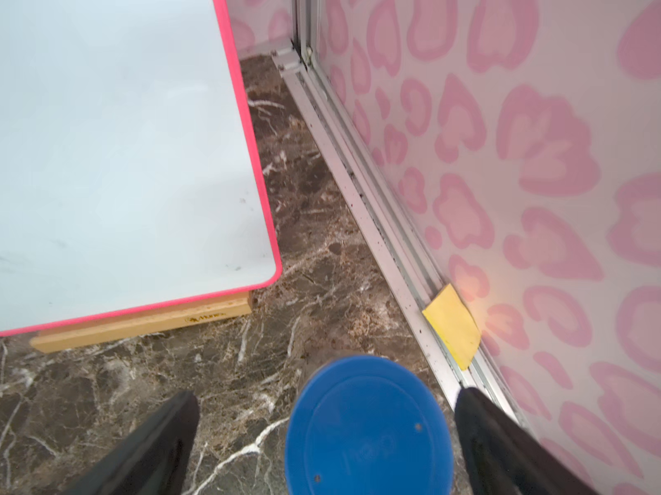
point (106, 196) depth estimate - 0.178 meters.
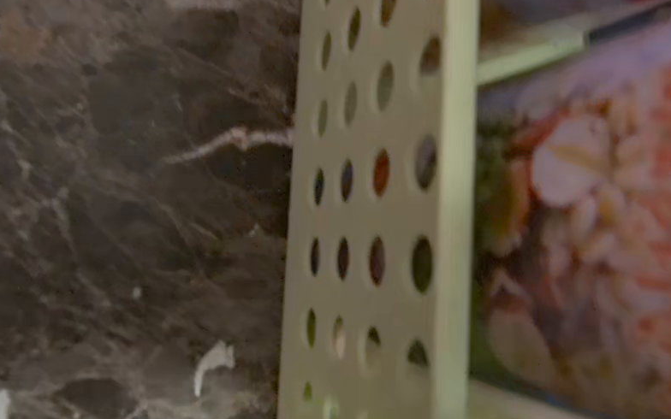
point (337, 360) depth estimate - 0.115 meters.
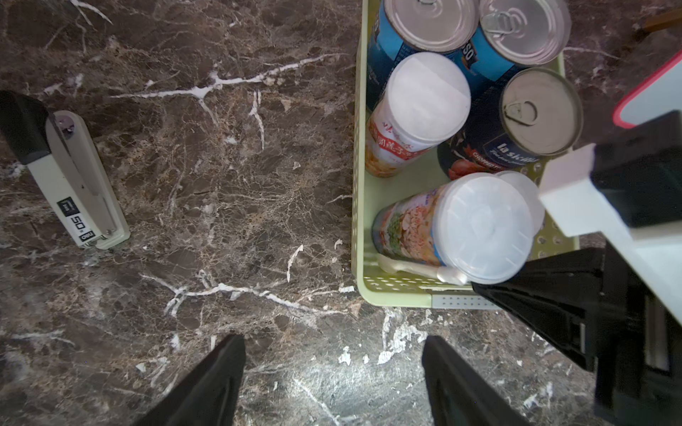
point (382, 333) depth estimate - 0.277 meters.
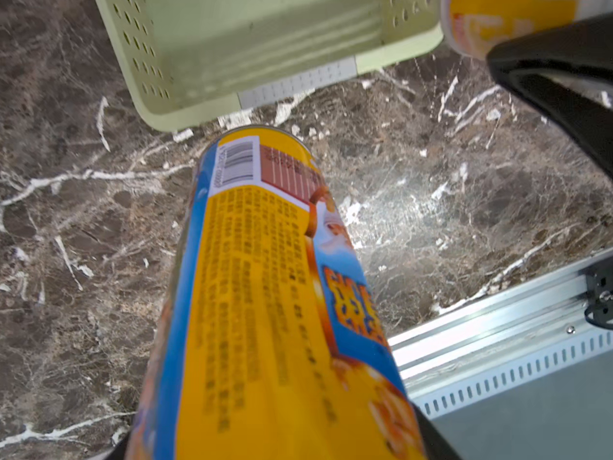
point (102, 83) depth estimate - 0.268 meters.
